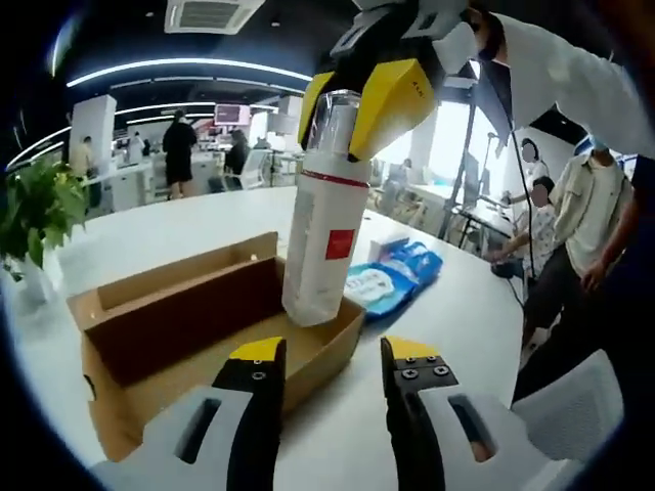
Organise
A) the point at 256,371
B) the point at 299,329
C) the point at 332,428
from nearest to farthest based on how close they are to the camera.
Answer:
the point at 256,371 → the point at 332,428 → the point at 299,329

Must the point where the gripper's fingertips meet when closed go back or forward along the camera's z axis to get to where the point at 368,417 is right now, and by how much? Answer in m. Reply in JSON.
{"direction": "forward", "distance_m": 0.053}

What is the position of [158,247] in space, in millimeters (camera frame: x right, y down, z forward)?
(-445, 7, 407)

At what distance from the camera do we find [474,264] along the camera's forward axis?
575 millimetres

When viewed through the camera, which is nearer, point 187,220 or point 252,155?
point 187,220

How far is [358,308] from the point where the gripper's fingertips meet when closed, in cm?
10.3

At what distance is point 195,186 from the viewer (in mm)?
2362

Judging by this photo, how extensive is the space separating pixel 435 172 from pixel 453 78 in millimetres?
2151

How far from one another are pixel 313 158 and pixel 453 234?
7.985 ft

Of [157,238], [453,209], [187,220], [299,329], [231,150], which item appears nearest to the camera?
[299,329]

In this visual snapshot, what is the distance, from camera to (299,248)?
105 millimetres

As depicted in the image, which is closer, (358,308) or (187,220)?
(358,308)

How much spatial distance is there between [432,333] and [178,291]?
367 mm

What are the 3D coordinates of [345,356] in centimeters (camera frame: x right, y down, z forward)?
(1.2, 13.1, 22.8)

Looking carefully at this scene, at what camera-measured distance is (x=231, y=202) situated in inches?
31.21

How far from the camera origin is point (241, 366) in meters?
0.076

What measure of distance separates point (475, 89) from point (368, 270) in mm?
896

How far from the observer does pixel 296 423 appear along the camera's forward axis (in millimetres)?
162

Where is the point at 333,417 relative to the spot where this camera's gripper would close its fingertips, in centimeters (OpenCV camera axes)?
(0.0, 13.4, 5.1)

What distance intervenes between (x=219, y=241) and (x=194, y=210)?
0.309 meters

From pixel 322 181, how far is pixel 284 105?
6775mm

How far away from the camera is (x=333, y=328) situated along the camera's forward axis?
10.18 inches

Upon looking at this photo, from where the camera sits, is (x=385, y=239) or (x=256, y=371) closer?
(x=256, y=371)

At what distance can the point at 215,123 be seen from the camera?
2.387 m

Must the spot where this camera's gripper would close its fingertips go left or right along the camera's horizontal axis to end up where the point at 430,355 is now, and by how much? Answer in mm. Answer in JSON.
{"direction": "right", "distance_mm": 46}

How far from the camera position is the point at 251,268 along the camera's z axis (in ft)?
0.880

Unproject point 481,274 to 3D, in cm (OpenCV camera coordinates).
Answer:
(42.0, 8.8, 51.4)
